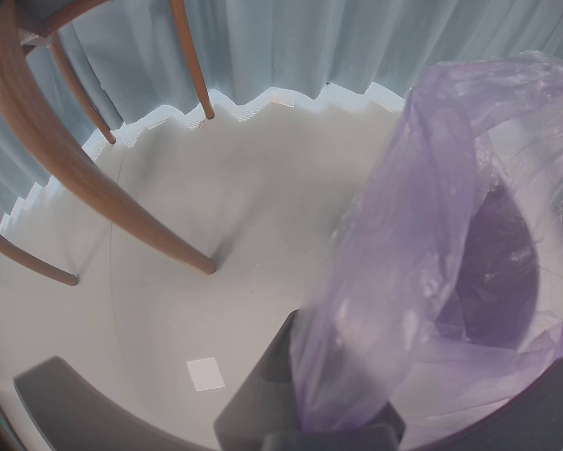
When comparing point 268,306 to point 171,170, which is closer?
point 268,306

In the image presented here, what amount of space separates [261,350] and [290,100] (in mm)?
637

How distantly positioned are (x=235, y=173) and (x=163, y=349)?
0.38 meters

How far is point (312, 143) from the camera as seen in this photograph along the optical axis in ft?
1.42

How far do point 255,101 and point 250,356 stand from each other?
63.1 cm

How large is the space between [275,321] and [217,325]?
0.330 feet

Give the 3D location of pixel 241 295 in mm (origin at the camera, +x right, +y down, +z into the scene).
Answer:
(-70, 121, 312)

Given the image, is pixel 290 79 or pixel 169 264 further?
pixel 290 79

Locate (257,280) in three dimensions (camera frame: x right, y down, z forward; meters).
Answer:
(-0.044, 0.097, 0.321)

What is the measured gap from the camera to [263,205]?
37.1 cm

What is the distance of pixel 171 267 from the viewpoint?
0.33 m

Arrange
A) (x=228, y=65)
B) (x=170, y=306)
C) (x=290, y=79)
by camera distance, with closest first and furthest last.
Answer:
(x=170, y=306) → (x=228, y=65) → (x=290, y=79)

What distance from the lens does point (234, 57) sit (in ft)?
1.04

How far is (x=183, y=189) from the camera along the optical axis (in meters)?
0.38

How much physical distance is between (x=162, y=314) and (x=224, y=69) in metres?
0.57

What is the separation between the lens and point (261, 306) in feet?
1.00

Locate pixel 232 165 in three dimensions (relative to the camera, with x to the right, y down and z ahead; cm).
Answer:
(-11.3, -13.5, 40.4)

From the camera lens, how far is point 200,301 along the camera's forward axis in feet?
1.01

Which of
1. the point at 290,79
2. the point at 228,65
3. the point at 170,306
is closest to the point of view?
the point at 170,306

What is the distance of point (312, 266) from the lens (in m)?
0.33

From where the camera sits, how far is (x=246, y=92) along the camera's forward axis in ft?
1.43

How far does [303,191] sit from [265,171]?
0.10m

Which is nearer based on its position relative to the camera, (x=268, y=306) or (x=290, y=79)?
(x=268, y=306)
